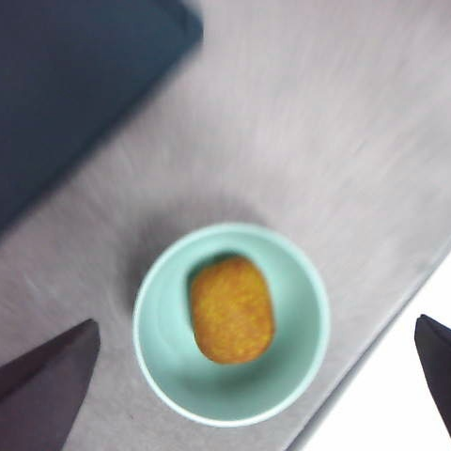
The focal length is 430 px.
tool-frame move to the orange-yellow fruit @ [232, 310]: 19 mm left, 80 mm down, 139 mm forward
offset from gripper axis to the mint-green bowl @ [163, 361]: 64 mm left, 112 mm down
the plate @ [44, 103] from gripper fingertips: 284 mm
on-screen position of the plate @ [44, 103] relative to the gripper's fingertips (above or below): above
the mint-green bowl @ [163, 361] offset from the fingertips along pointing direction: 129 mm
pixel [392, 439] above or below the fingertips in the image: below
